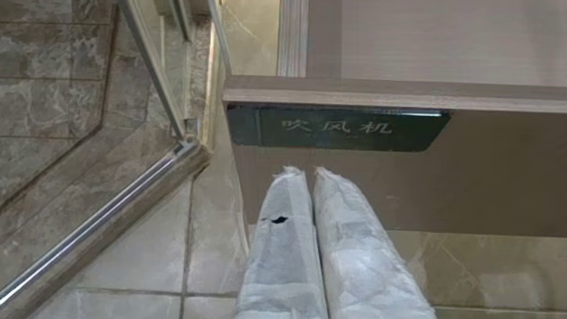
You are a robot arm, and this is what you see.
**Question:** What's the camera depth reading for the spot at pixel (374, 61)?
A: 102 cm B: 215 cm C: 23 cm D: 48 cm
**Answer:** D

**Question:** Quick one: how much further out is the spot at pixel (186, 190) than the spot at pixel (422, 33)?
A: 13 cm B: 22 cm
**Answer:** B

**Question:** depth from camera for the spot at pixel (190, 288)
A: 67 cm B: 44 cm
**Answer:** A

